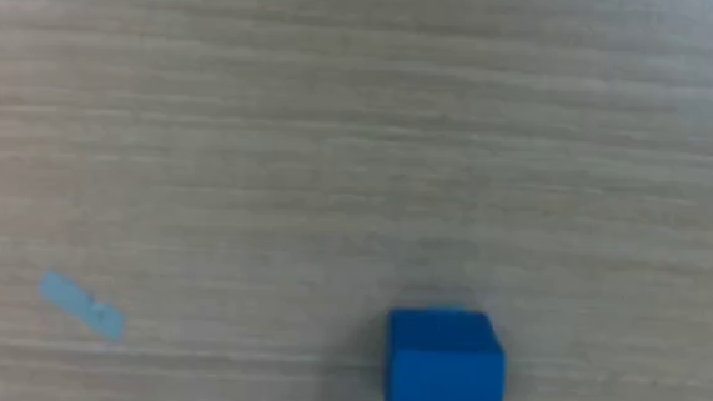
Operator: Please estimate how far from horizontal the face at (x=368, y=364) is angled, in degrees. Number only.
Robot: 0
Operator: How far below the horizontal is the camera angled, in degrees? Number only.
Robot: 76
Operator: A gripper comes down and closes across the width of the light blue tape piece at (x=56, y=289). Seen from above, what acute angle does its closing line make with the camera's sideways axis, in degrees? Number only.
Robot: 50
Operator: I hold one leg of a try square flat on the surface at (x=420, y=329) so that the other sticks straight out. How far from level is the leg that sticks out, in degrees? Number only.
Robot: 2
